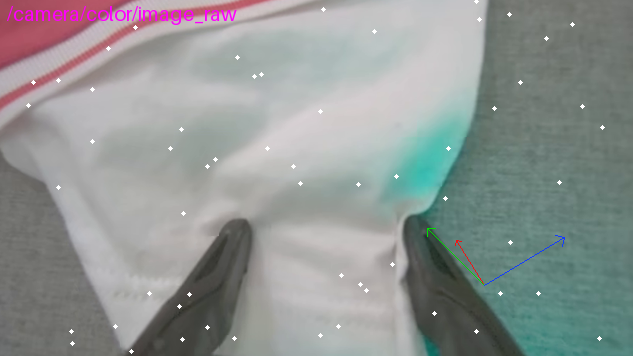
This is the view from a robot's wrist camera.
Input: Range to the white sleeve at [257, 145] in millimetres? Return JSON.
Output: {"answer_mm": 101}
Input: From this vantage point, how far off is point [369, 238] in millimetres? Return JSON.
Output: {"answer_mm": 94}
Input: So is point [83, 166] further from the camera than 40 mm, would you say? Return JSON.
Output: {"answer": true}
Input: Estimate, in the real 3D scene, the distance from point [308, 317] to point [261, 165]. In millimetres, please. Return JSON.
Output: {"answer_mm": 39}
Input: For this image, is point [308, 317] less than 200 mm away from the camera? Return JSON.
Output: {"answer": true}
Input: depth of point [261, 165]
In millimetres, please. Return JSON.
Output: {"answer_mm": 97}
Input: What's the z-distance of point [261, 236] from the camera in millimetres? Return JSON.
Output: {"answer_mm": 98}
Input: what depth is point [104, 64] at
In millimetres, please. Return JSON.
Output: {"answer_mm": 104}
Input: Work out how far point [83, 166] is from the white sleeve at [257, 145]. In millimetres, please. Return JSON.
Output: {"answer_mm": 45}
